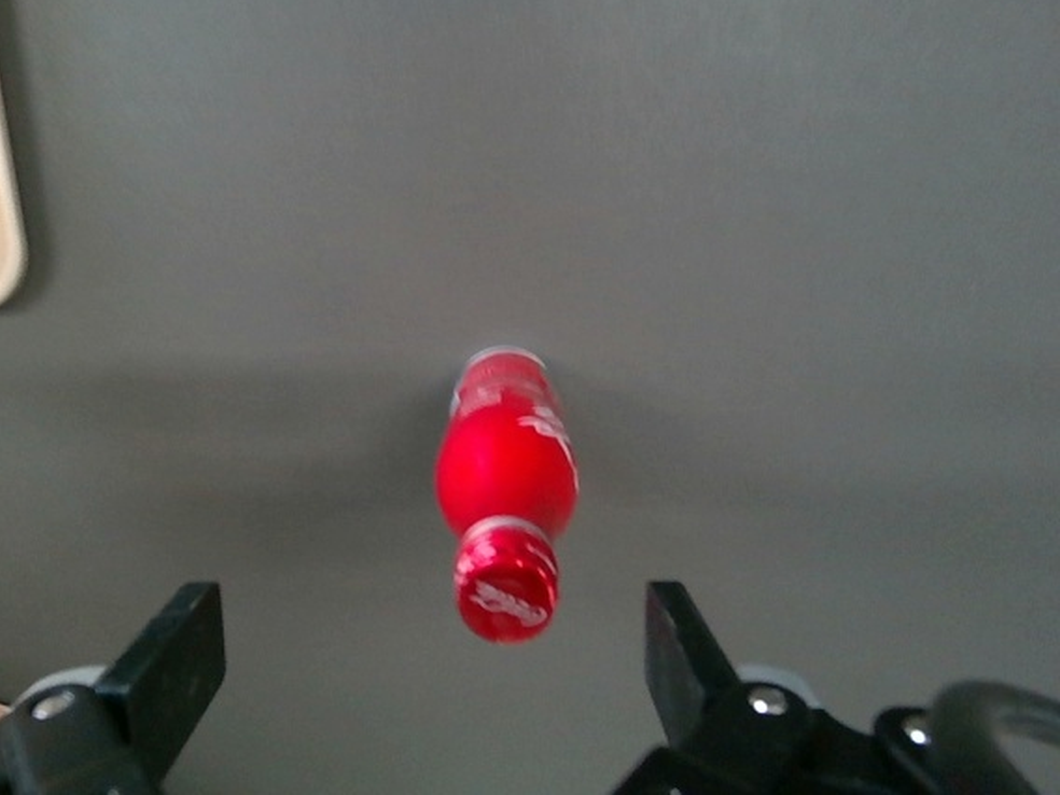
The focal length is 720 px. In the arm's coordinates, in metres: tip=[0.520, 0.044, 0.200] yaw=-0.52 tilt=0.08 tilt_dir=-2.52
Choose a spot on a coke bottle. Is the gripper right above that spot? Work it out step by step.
Coke bottle: pixel (506, 473)
Spot straight below the gripper: (447, 478)
Gap right in the image ≈ 0.018 m
Gap up in the image ≈ 0.006 m
Image right, in the arm's axes = (cos(yaw), sin(yaw)) = (cos(-0.52), sin(-0.52)) = (0.868, -0.497)
Image up, in the arm's axes = (-sin(yaw), cos(yaw)) = (0.497, 0.868)
Move = gap right × image right + gap up × image up = 0.018 × (0.868, -0.497) + 0.006 × (0.497, 0.868) = (0.019, -0.004) m
New position = tip + move = (0.520, 0.044) + (0.019, -0.004) = (0.539, 0.040) m
Length of the move = √(0.019² + (-0.004)²) = 0.019 m
Lined up (within 0.02 m)? 0.019 < 0.02, so yes
